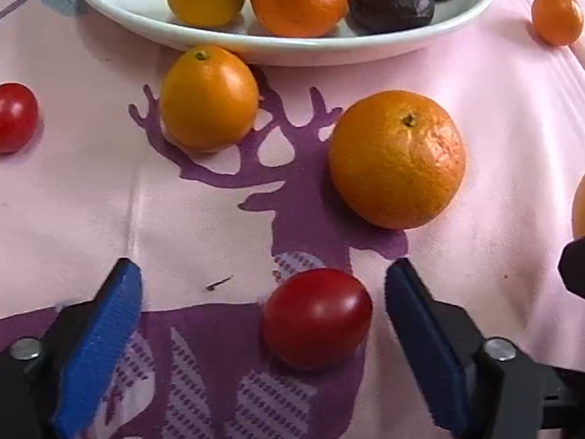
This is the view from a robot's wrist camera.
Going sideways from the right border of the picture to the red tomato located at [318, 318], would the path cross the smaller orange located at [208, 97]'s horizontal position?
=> No.
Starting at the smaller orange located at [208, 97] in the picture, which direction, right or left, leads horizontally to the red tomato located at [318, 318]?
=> Right.
